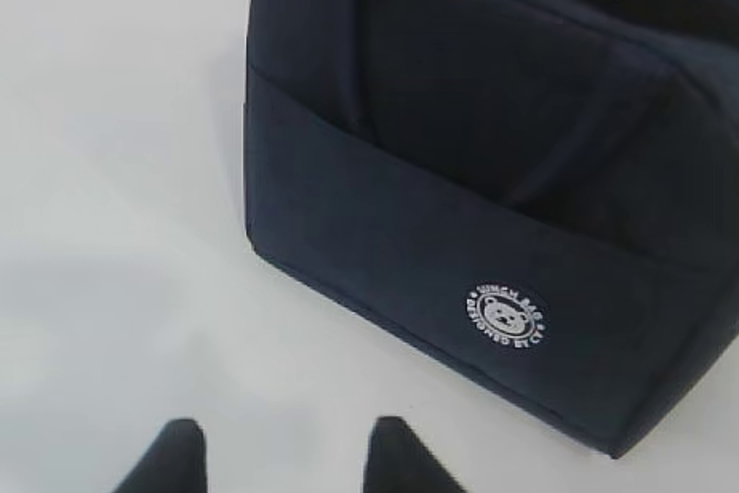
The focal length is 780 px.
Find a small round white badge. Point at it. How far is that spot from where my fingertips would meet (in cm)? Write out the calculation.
Where the fingertips would meet: at (283, 474), depth ≈ 12.0 cm
Small round white badge: at (507, 319), depth ≈ 32.8 cm
Forward = object depth − fingertip depth = 32.8 − 12.0 = 20.8 cm
Right of the fingertips ≈ 9.7 cm
Down from the fingertips ≈ -1.0 cm
Distance = √(forward² + right² + down²) = √(20.8² + 9.7² + (-1.0)²) = 23.0 cm
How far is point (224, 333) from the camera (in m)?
0.405
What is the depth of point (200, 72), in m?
0.538
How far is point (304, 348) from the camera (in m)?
0.397
